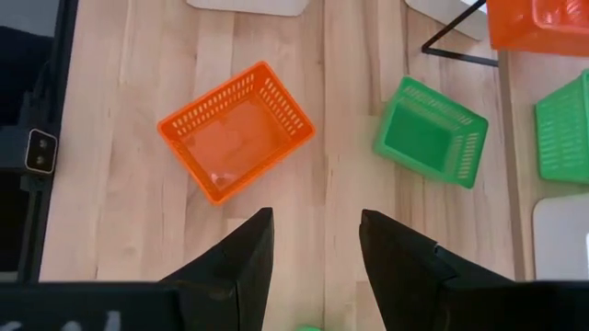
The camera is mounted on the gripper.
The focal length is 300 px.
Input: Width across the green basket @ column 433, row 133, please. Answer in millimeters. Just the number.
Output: 149
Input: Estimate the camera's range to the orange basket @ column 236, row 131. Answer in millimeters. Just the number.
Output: 400
